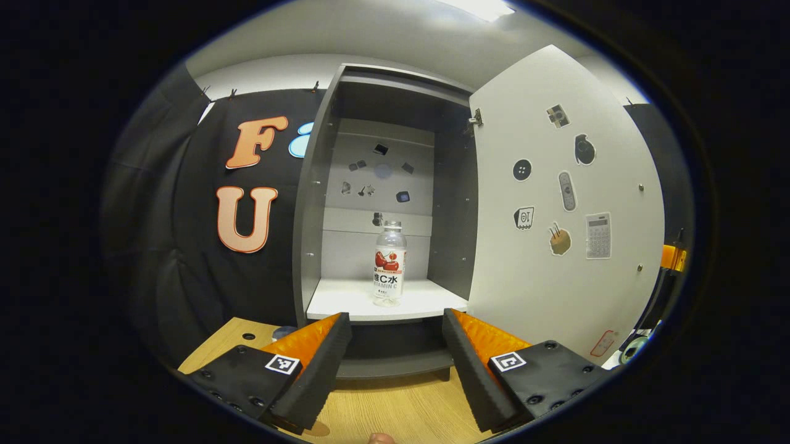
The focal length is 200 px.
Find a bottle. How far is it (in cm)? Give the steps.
Pixel: (390, 242)
Edge pixels: (374, 262), (404, 264)
Apparent span = sqrt((404 - 374)^2 + (264 - 262)^2) = 30 px
True span ≈ 6.2 cm
Distance = focal length * true span / apparent span = 200 * 6.2 / 30 = 41.3 cm
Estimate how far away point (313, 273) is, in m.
0.424
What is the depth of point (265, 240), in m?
0.714
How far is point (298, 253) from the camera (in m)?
0.293
